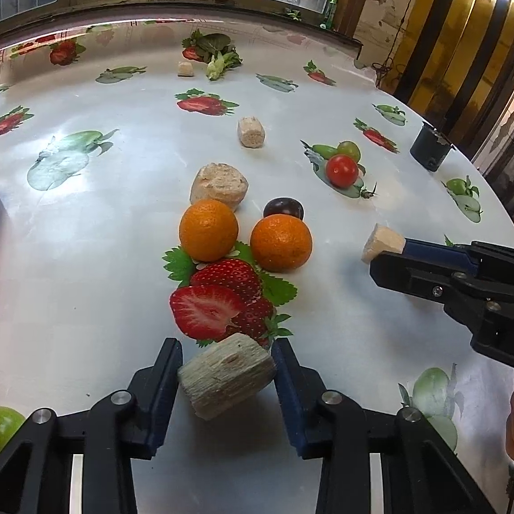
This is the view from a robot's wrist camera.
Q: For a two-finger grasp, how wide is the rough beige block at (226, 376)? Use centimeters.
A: 3.6 cm
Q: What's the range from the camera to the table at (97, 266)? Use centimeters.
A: 15.2 cm
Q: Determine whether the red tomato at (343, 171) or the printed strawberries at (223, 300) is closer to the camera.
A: The printed strawberries
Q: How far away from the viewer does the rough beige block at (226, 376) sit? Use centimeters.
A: 9.9 cm
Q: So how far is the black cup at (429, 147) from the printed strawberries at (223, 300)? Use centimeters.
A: 40.5 cm
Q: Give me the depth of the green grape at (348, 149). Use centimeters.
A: 24.8 cm
